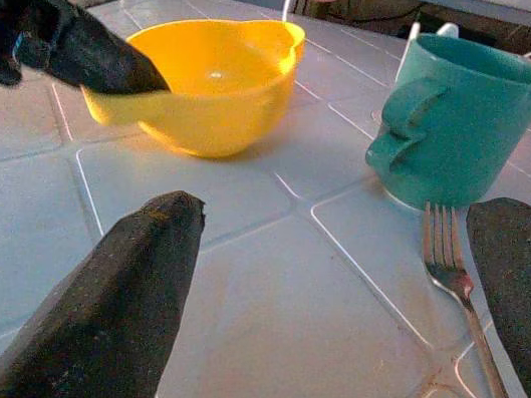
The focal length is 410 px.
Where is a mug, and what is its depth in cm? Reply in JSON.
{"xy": [458, 115], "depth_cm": 20.7}
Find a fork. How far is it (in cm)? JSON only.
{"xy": [454, 261], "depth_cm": 21.5}
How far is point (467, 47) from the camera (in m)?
0.257
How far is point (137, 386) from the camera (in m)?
0.067
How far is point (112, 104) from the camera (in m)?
0.192
